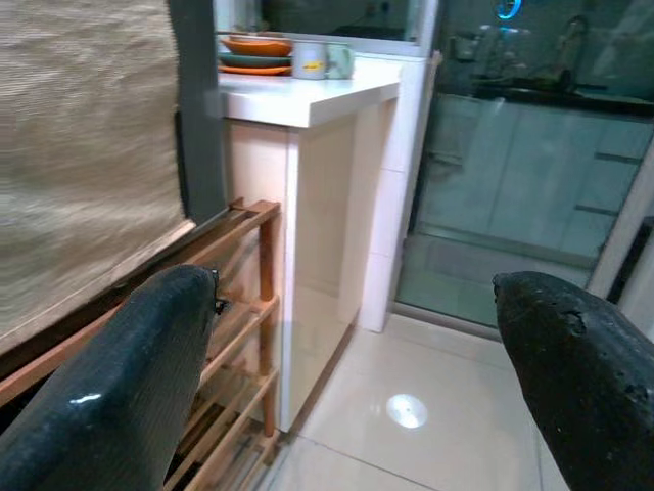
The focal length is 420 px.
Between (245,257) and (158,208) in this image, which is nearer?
(158,208)

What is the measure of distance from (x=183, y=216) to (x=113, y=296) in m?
0.115

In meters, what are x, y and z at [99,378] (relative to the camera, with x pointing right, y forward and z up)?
(-0.032, 0.058, -0.020)

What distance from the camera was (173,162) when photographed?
0.446 meters

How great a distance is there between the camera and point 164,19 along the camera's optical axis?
387 millimetres

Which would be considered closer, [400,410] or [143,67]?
[143,67]

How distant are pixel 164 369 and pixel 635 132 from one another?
50.03 inches

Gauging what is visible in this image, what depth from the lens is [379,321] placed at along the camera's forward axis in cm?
134.0

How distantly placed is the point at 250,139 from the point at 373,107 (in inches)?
16.18

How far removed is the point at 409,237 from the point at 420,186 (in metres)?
0.178

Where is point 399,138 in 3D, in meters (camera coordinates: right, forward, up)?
(0.199, 1.103, 0.273)

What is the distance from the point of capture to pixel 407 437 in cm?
100.3

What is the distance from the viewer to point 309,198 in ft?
2.388

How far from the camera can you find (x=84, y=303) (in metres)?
0.364

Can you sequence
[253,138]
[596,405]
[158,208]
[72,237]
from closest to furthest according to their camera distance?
[596,405]
[72,237]
[158,208]
[253,138]

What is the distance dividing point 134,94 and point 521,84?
1.020 metres

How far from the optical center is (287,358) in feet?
2.703

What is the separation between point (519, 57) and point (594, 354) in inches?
46.91

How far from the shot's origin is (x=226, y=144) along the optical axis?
0.674 m

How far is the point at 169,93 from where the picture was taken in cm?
41.4

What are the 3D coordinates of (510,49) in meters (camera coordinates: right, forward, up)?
(0.478, 1.053, 0.490)

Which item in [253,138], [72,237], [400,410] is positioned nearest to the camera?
[72,237]

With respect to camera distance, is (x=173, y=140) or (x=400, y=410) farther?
(x=400, y=410)
